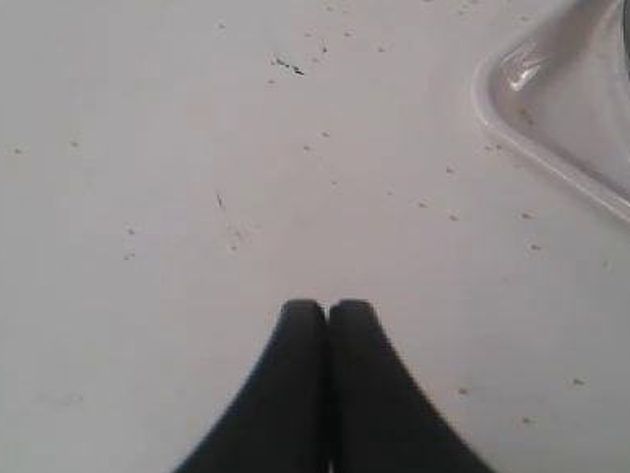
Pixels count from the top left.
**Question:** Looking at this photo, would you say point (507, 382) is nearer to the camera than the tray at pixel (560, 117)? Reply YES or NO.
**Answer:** YES

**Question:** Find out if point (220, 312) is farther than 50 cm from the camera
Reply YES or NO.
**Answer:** NO

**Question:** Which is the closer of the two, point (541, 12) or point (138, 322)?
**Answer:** point (138, 322)

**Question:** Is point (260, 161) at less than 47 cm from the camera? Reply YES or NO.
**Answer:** YES

